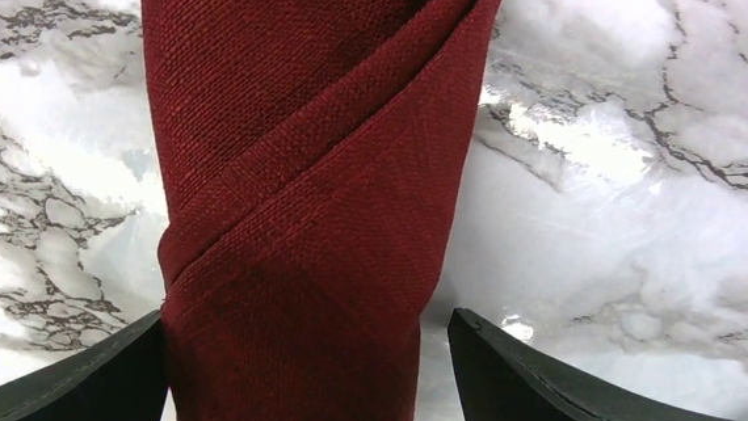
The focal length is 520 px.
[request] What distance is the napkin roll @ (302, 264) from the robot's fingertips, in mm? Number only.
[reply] 49
